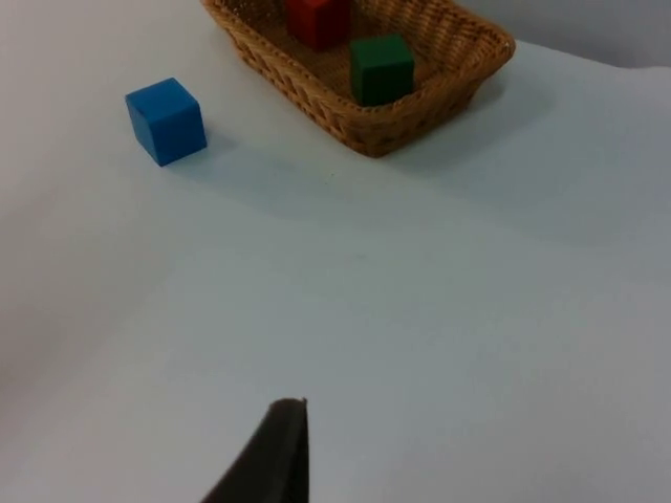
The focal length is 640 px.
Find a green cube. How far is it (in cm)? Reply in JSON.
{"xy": [383, 62], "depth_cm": 57.9}
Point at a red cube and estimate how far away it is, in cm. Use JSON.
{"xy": [318, 21], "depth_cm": 66.0}
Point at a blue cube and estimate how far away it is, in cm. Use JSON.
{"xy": [166, 117], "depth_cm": 55.5}
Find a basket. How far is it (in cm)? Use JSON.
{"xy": [459, 49], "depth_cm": 63.9}
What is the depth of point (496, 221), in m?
0.538
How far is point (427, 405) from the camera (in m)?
0.428
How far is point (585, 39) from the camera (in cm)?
70.8
